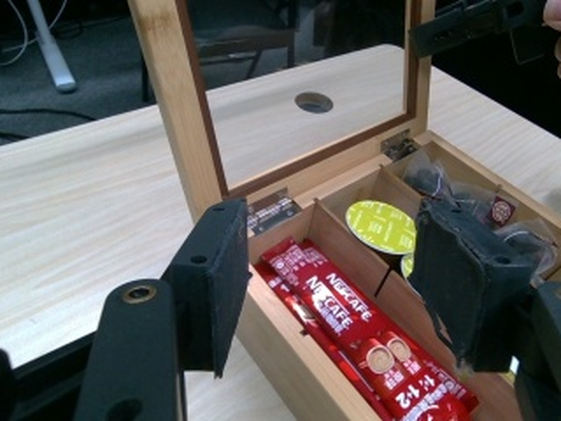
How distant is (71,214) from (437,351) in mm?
302

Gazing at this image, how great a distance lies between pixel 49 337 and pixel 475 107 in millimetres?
553

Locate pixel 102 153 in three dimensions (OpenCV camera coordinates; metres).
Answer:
(-0.176, -0.057, 0.386)

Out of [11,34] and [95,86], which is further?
[11,34]

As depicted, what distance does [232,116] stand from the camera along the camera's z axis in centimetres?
23.0

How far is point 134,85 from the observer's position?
1.604 metres

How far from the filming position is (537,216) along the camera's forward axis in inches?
10.91

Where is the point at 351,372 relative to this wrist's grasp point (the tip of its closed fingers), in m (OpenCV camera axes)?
(0.024, 0.082, 0.096)

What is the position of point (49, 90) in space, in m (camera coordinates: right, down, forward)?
(-0.890, -0.466, 1.516)

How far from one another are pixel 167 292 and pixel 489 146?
0.491 m

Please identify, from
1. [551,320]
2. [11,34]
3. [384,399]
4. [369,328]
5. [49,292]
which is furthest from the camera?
[11,34]

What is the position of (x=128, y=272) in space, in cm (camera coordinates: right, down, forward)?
(-11.5, 4.8, 29.7)

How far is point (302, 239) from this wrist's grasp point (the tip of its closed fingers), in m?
0.172

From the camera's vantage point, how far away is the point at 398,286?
8.95 inches

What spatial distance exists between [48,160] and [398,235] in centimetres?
32.9

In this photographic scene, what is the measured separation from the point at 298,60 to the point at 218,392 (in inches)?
8.75

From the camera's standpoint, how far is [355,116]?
291mm

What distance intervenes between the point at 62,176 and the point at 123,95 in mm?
1329

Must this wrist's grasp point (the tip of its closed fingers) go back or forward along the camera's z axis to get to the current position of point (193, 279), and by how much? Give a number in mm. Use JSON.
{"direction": "back", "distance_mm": 39}

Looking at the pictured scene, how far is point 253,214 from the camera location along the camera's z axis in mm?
249

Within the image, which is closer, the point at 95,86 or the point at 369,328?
the point at 369,328

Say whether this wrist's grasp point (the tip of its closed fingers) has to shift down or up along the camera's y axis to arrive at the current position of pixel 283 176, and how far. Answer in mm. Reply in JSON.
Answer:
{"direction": "up", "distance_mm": 30}

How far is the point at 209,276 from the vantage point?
0.241 feet

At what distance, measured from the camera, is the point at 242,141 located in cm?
23.7

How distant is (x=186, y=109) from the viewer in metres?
0.199

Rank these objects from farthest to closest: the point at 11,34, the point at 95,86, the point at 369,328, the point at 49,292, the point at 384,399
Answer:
the point at 11,34
the point at 95,86
the point at 49,292
the point at 369,328
the point at 384,399

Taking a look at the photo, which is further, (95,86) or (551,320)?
(95,86)
